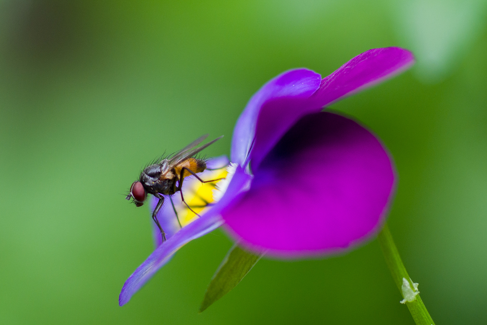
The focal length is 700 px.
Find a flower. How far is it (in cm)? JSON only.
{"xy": [294, 170], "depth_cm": 4.7}
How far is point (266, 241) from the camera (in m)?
0.041
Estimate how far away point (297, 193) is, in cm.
4.4
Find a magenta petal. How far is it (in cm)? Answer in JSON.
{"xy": [316, 190], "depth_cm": 4.4}
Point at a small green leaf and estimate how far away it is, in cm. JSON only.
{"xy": [229, 274], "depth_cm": 4.9}
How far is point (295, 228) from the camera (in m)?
0.042
